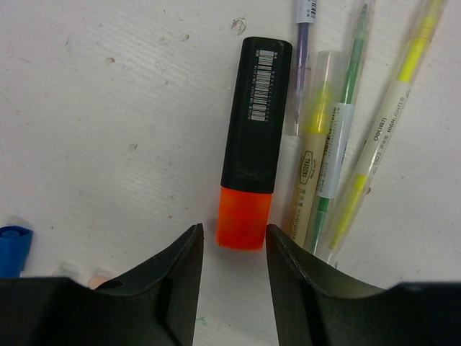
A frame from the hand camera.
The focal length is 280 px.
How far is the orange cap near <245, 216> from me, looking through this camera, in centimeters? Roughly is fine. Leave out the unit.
14
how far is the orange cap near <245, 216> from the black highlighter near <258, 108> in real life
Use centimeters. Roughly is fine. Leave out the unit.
5
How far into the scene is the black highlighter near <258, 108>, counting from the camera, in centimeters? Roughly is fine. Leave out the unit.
13
